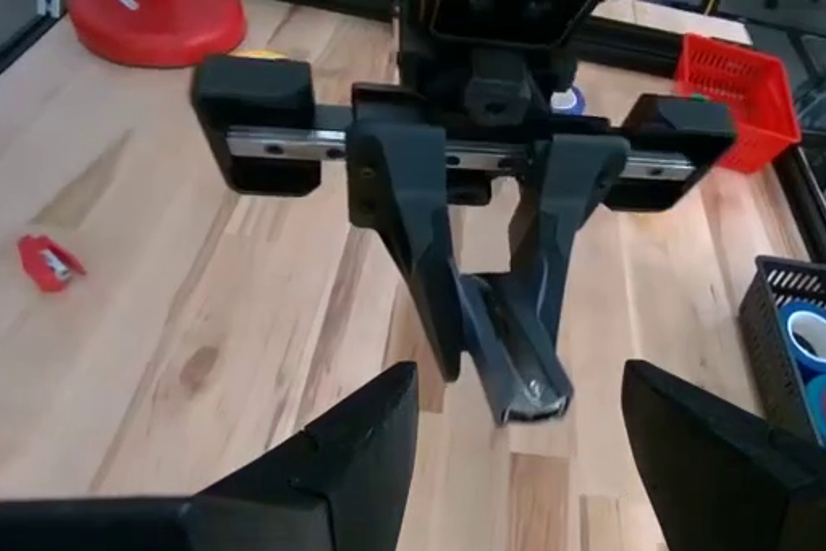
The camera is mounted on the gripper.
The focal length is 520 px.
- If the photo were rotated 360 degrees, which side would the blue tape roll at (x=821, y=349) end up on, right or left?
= right
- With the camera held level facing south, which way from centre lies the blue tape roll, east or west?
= west
